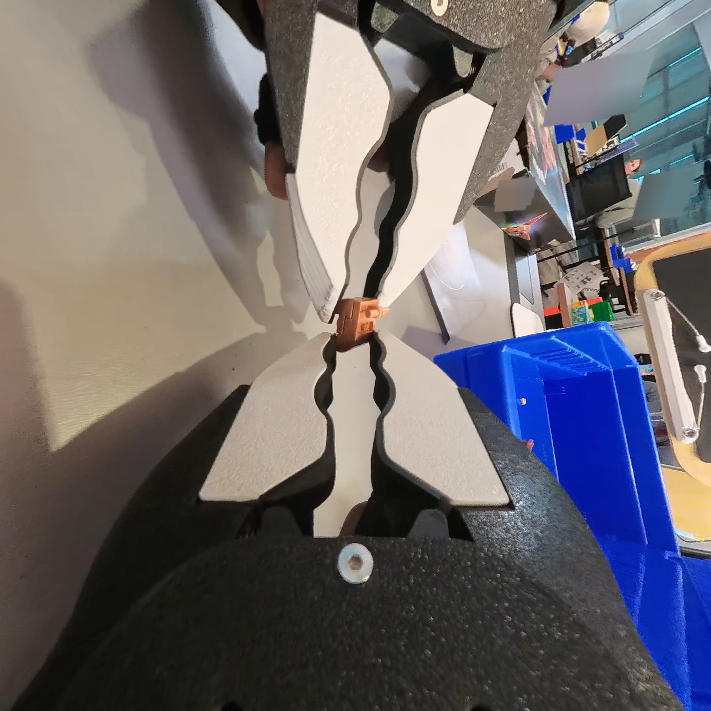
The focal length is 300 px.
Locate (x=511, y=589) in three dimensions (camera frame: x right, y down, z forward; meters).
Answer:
(0.025, 0.037, 0.047)

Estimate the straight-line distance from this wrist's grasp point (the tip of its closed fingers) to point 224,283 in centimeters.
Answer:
7.2

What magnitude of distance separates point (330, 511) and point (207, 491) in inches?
5.04

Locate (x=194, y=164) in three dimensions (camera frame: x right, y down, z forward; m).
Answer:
(-0.082, -0.097, 0.151)

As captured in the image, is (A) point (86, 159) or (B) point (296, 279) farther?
(B) point (296, 279)

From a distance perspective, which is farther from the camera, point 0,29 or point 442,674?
point 0,29

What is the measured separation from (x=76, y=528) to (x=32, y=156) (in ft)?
0.44

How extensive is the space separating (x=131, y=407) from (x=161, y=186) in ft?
0.33

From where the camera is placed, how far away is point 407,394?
92 mm

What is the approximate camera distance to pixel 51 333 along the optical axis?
10.5 cm

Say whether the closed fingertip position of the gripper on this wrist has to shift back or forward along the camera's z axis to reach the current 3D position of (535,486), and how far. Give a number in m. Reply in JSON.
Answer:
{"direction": "back", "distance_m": 0.077}

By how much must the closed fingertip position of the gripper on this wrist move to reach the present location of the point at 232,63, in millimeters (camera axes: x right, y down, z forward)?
(-72, -164, 32)

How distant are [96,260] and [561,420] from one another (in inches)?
19.12

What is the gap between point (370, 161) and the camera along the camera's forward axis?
15.4 cm

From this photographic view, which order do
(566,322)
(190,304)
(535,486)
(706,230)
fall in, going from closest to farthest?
(535,486) → (190,304) → (566,322) → (706,230)

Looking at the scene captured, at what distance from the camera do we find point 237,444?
0.07 metres

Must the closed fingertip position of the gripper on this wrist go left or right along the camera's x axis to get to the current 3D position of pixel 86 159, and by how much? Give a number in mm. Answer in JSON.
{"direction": "left", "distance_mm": 108}

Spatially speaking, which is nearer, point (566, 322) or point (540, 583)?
point (540, 583)

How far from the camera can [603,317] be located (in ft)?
5.62

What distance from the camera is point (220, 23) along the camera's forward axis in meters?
0.17

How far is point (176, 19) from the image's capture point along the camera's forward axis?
0.16 metres

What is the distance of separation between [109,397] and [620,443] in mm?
485

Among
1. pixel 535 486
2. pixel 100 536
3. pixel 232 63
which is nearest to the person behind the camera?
pixel 535 486

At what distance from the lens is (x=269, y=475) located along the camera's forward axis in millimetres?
67

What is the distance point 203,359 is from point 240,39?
20.1cm

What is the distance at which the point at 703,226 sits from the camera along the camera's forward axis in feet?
14.51

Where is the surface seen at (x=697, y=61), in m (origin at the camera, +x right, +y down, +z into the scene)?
(5.130, -4.408, 4.474)
